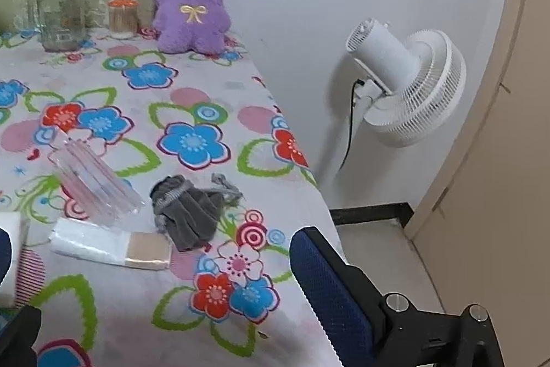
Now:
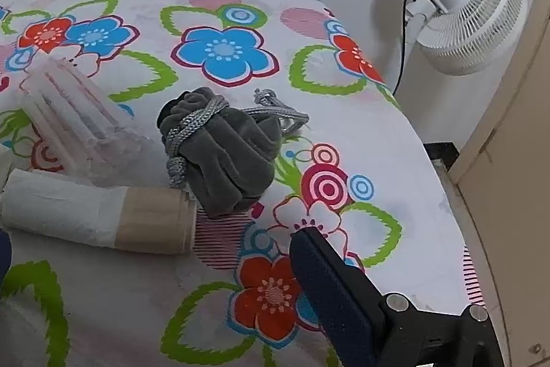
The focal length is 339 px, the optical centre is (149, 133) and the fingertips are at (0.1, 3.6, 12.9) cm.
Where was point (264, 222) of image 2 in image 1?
[211, 254]
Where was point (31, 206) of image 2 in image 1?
[70, 240]
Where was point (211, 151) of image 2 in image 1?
[181, 212]
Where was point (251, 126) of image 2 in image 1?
[205, 199]
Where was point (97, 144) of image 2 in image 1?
[113, 205]
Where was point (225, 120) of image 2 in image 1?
[190, 195]
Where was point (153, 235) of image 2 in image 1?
[146, 259]
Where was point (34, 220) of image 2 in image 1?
[72, 248]
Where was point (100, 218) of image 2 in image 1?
[115, 249]
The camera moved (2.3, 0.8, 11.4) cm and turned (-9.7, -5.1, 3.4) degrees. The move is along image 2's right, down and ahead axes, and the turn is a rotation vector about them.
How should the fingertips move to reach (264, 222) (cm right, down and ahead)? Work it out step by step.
In image 1: (211, 254)
Lens distortion: too large to triangulate
Depth by eye ~ 15.1 cm
Right of the camera ~ 5.5 cm
Down from the camera ~ 4.2 cm
Offset = (right, down, depth) - fingertips = (5.5, 4.2, 15.1) - (0.1, 3.6, 12.9) = (5.4, 0.6, 2.2) cm
Would closing now pinch that exact spot? no
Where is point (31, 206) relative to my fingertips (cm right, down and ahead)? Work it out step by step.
In image 1: (70, 240)
Lens distortion: small
Without the rotation = (70, 240) rotated by (9.7, 5.1, -3.4) degrees = (108, 182)
Shift in x = 108 - 31 = 77 px
Pixels from centre = 108 - 149 = -41 px
Depth = (focal length * move right - pixels from centre * move ahead) / shift = (339 * 2.3 - (-41) * 11.4) / 77 = (779.7 - (-467.4)) / 77 = 1247.1 / 77 = 16.2 cm
Right of the camera ~ -6.0 cm
Down from the camera ~ 3.7 cm
Offset = (right, down, depth) - fingertips = (-6.0, 3.7, 16.2) - (0.1, 3.6, 12.9) = (-6.1, 0.1, 3.3) cm
Would closing now pinch that exact spot? no
